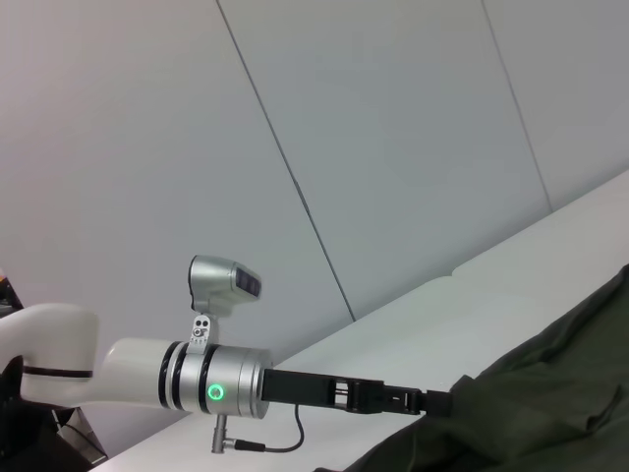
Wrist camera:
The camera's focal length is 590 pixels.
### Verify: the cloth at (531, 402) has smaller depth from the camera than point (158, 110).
Yes.

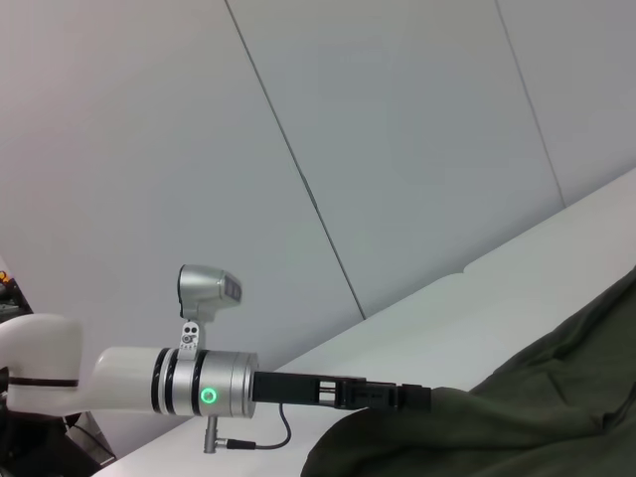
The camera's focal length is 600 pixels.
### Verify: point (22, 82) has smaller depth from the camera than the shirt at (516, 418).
No.

